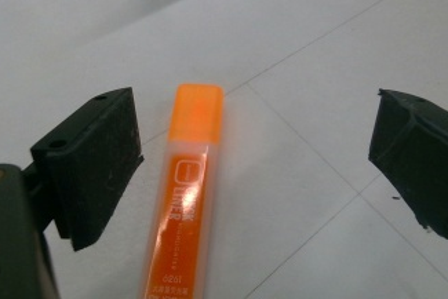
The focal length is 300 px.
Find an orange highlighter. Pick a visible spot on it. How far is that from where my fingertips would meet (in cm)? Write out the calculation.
Where the fingertips would meet: pixel (249, 120), depth ≈ 10.8 cm
Orange highlighter: pixel (178, 245), depth ≈ 12.2 cm
Forward = object depth − fingertip depth = 12.2 − 10.8 = 1.4 cm
Right of the fingertips ≈ -2.8 cm
Down from the fingertips ≈ 5.0 cm
Distance = √(forward² + right² + down²) = √(1.4² + (-2.8)² + 5.0²) = 5.9 cm
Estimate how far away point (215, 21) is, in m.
0.216
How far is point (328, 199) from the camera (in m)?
0.151
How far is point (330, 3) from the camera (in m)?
0.229
